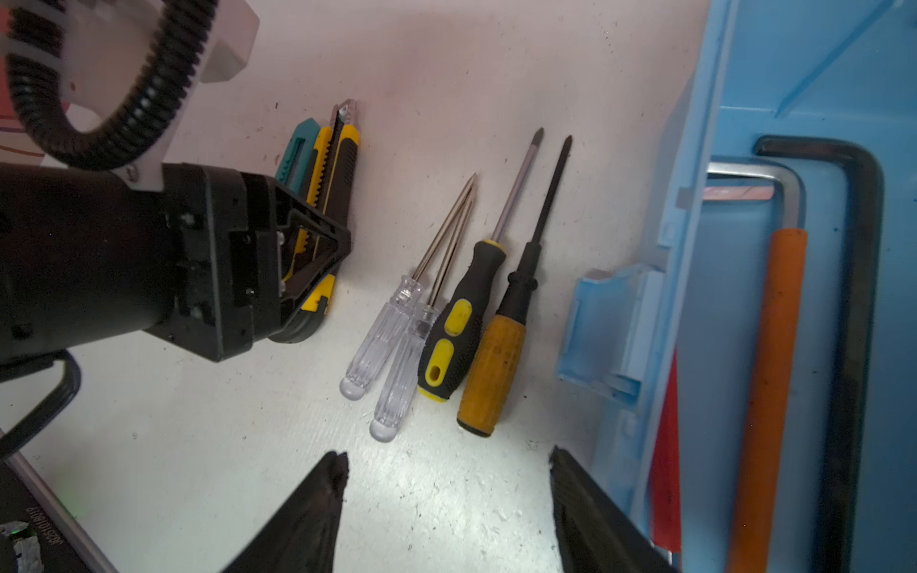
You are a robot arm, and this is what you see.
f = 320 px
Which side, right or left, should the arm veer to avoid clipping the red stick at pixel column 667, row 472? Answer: left
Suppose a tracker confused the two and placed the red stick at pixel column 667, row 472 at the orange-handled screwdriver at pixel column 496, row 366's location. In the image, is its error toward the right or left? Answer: left
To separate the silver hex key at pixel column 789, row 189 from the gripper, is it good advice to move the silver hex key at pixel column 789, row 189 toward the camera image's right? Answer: yes
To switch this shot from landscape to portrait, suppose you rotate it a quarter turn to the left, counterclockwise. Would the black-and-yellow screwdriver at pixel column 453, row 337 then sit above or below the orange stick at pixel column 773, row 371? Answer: below
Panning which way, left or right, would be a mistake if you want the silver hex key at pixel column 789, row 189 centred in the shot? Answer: left
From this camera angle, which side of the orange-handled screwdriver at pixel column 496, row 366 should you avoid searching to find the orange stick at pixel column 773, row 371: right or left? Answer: left
